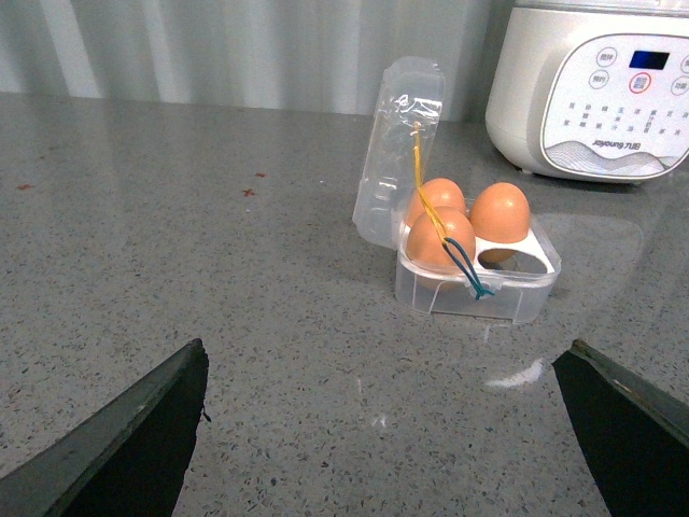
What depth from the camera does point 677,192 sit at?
477 mm

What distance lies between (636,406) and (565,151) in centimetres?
42.6

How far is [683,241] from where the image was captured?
14.80 inches

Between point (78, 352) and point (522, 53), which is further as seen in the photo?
point (522, 53)

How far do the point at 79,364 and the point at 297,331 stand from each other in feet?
0.38

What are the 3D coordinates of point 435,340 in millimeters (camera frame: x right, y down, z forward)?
(53, 44, 248)

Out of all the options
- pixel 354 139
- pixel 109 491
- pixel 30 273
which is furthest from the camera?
pixel 354 139

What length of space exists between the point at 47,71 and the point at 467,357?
81.9cm

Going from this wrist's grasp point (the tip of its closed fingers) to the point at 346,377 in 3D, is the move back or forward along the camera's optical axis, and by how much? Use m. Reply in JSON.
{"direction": "forward", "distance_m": 0.119}

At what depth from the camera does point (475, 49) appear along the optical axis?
65.2cm

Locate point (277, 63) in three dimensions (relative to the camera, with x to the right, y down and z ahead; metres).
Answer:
(-0.107, -0.322, 0.680)

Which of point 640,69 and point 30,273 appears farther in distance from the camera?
point 640,69

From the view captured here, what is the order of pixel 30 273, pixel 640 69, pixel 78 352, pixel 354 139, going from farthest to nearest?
pixel 354 139 → pixel 640 69 → pixel 30 273 → pixel 78 352

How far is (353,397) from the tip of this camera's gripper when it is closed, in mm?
117

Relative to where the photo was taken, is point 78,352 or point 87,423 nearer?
point 87,423

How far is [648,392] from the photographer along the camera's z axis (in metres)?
0.08

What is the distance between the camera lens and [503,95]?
491mm

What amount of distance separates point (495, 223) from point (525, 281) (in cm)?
5.5

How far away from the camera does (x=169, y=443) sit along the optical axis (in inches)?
3.22

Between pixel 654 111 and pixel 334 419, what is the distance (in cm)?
42.6

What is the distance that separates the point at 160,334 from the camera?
9.53 inches

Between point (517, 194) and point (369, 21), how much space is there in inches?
18.83

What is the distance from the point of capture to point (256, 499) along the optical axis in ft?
0.55

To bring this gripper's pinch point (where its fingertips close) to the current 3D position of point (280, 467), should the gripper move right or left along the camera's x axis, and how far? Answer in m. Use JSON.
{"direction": "left", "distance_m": 0.035}

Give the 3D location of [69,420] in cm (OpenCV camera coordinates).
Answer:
(-12.4, 7.0, 19.2)

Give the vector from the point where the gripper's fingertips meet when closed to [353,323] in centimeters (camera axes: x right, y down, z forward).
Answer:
(-0.3, 1.4, 15.6)

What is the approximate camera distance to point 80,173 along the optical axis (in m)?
0.44
